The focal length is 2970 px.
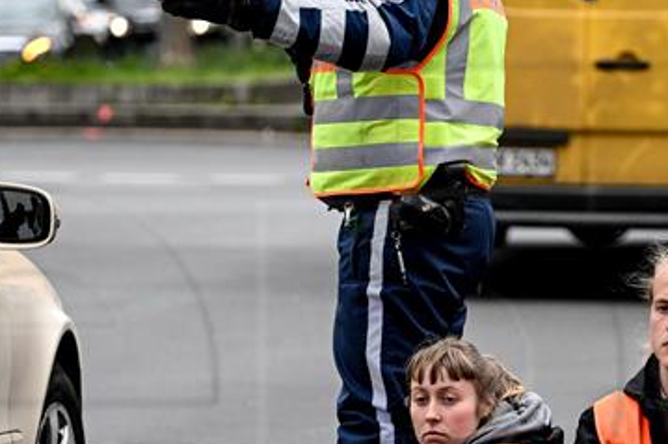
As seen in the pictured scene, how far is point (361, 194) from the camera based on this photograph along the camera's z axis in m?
6.58

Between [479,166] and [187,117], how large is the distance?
25.8m

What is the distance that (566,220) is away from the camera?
1587 centimetres

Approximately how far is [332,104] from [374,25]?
0.35 metres

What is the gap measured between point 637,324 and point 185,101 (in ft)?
63.3

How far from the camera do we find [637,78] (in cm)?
1547

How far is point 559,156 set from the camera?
1567 cm

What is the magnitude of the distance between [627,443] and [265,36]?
1.13m

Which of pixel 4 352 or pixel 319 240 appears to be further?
pixel 319 240

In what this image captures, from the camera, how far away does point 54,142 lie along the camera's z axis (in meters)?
31.2

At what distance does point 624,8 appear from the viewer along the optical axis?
15421 millimetres

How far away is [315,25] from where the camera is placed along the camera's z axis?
618 cm

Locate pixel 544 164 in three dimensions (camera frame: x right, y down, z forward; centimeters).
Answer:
(111, -31, 1569)

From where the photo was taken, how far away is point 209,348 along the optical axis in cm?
1399

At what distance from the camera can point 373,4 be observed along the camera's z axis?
635 cm

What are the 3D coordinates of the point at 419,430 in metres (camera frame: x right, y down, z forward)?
(0.18, 0.45, 6.39)

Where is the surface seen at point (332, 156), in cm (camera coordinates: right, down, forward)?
(0, -14, 659)

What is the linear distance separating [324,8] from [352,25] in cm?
8

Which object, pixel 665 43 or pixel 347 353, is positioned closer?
pixel 347 353

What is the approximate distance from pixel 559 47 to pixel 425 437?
9.28m

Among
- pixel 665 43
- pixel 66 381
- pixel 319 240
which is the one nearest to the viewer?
pixel 66 381

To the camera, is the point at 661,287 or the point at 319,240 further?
the point at 319,240

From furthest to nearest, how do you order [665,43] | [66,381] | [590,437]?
[665,43] > [66,381] > [590,437]
